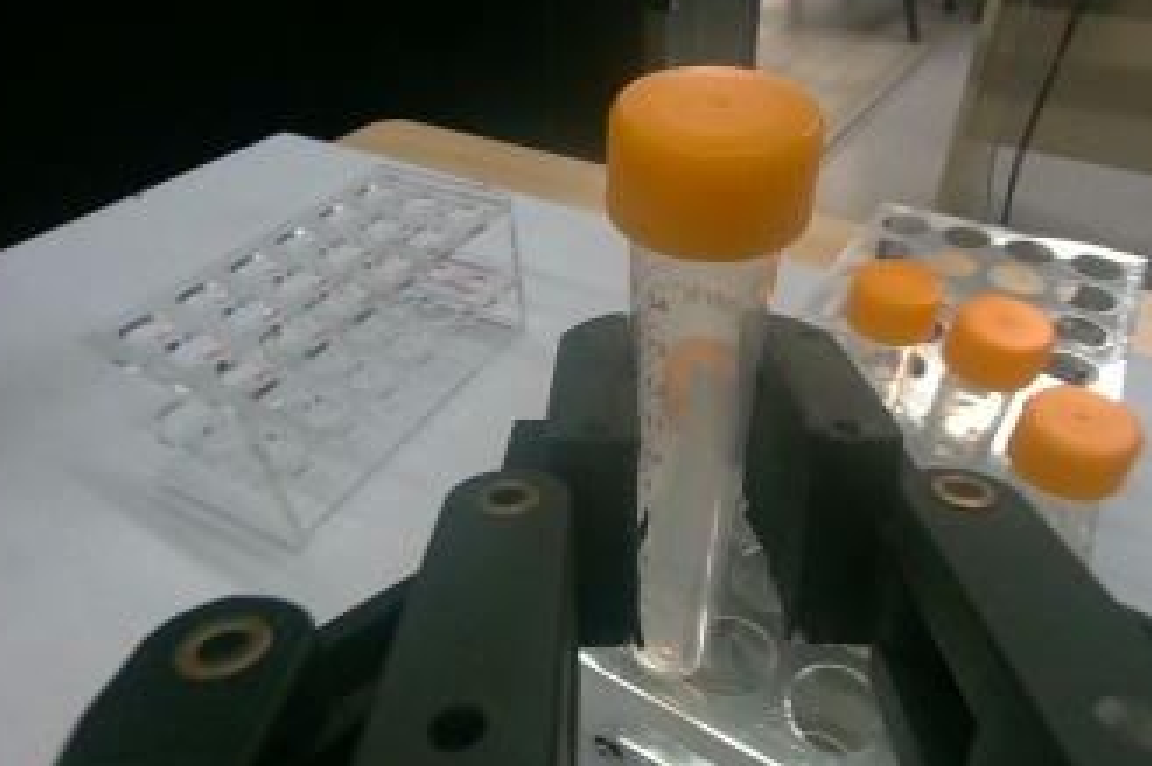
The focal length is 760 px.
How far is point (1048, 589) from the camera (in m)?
0.058
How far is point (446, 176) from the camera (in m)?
0.542
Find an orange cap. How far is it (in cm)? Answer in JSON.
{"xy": [1076, 431], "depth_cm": 13.6}
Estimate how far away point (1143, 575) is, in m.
0.266
